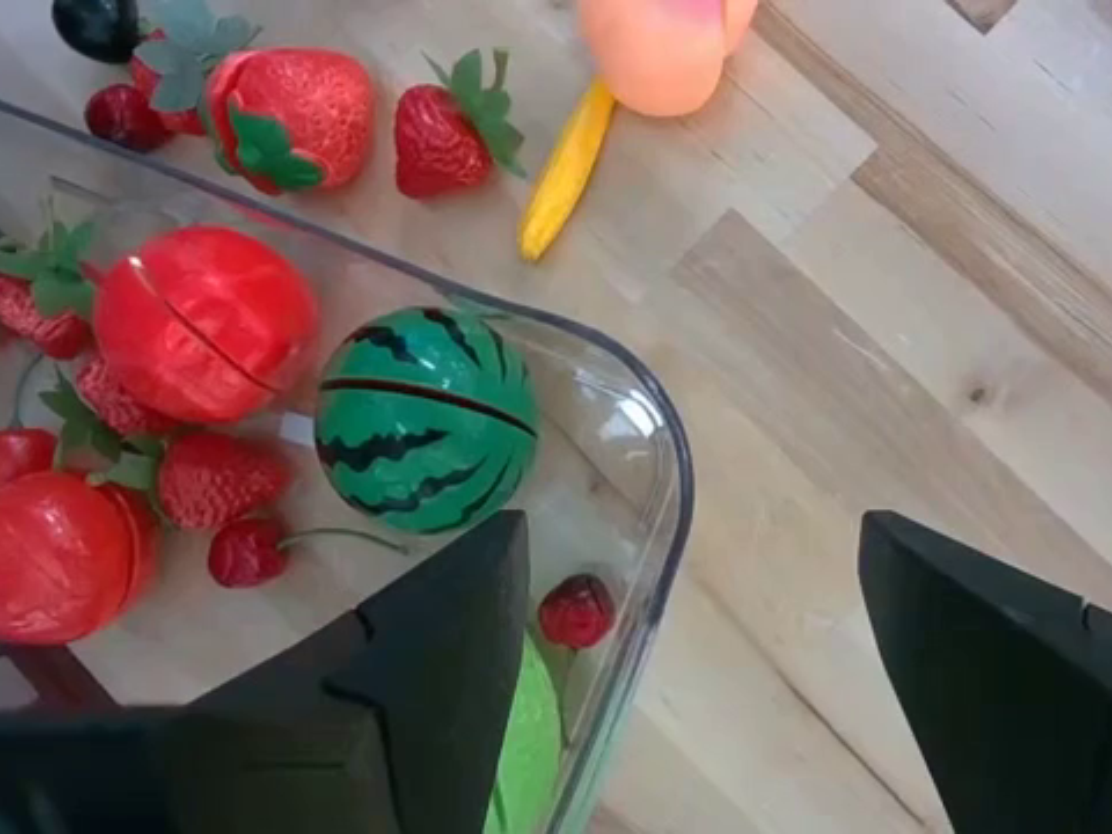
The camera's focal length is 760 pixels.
How much is the width of the small striped watermelon at pixel 427,406 in centimeters? Answer in a sentence.

Measured across, the small striped watermelon at pixel 427,406 comes to 5.7 centimetres.

What is the Euclidean distance between the peach at pixel 663,42 and the small striped watermelon at pixel 427,406 in centimeters? Answer in a sentence.

From the peach at pixel 663,42 to the small striped watermelon at pixel 427,406 it is 11.5 centimetres.

